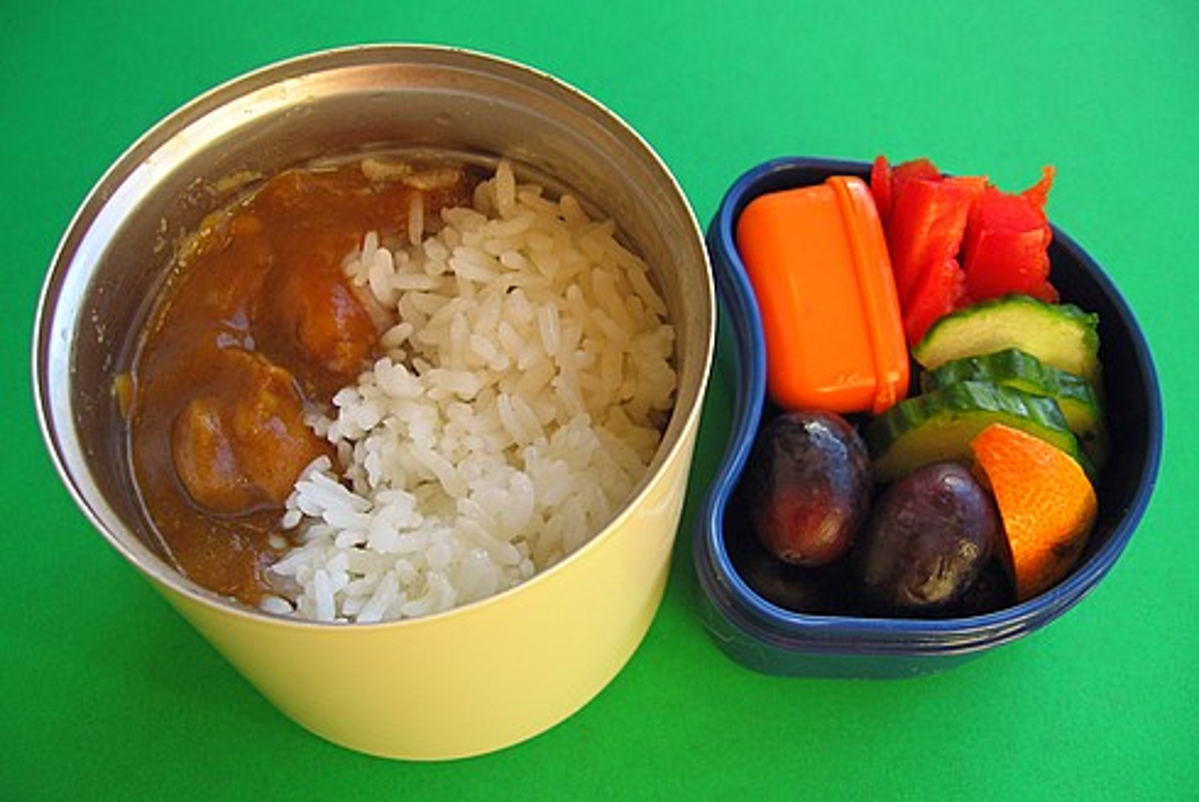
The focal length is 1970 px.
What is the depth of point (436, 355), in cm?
36.0
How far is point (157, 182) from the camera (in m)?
0.336
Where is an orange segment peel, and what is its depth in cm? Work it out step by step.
Pixel: (1036, 504)
Edges: (1009, 426), (1060, 580)
Span in the image = √((1060 − 1009)² + (580 − 426)²) = 162 px
Actual span ≈ 2.7 cm
Depth = focal length × actual span / span in the image = 1970 × 2.7 / 162 = 32.8 cm
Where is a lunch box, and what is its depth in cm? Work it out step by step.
Pixel: (869, 634)
Edges: (693, 556), (1153, 375)
Span in the image = √((1153 − 693)² + (556 − 375)²) = 494 px
Actual span ≈ 8.6 cm
Depth = focal length × actual span / span in the image = 1970 × 8.6 / 494 = 34.3 cm
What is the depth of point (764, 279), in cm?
35.7
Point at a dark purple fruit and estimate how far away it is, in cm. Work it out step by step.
Pixel: (808, 487)
Edges: (806, 566), (811, 412)
Span in the image = √((811 − 806)² + (566 − 412)²) = 154 px
Actual span ≈ 2.6 cm
Depth = focal length × actual span / span in the image = 1970 × 2.6 / 154 = 33.3 cm
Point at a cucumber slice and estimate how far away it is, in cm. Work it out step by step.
Pixel: (960, 426)
Edges: (867, 436), (1063, 416)
Span in the image = √((1063 − 867)² + (436 − 416)²) = 197 px
Actual span ≈ 3.4 cm
Depth = focal length × actual span / span in the image = 1970 × 3.4 / 197 = 34.0 cm
